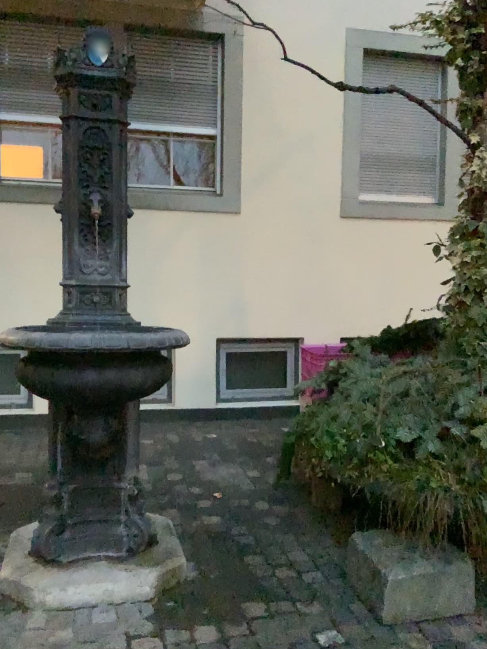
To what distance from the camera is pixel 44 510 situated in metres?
2.50

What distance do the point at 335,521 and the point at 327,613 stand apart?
82 cm

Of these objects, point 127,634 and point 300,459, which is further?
point 300,459

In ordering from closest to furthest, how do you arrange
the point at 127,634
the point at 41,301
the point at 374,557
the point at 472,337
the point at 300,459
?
the point at 127,634 → the point at 374,557 → the point at 472,337 → the point at 300,459 → the point at 41,301

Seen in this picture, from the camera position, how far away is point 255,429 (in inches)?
192

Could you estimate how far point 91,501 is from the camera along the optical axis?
8.31 feet

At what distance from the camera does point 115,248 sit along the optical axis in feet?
8.35

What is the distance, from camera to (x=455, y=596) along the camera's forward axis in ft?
7.64

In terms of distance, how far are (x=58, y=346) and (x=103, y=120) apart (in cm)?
102

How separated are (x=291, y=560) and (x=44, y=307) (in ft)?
9.67

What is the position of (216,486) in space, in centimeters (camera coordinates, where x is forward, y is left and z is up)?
(359, 15, -92)

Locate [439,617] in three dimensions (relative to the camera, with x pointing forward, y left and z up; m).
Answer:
(2.30, -0.71, -1.06)

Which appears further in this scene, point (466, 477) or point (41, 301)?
point (41, 301)

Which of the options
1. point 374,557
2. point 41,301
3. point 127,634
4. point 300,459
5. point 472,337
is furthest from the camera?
point 41,301

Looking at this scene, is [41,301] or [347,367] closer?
[347,367]

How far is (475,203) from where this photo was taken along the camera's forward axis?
3205 millimetres

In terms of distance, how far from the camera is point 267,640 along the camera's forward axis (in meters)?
2.13

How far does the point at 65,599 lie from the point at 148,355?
975mm

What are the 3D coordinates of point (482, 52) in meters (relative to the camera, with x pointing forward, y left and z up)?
(3.03, -1.12, 1.28)

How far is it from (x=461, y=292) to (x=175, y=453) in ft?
6.78

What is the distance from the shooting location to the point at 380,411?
2799 millimetres

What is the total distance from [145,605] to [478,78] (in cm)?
276

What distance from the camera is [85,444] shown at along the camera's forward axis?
2250 millimetres
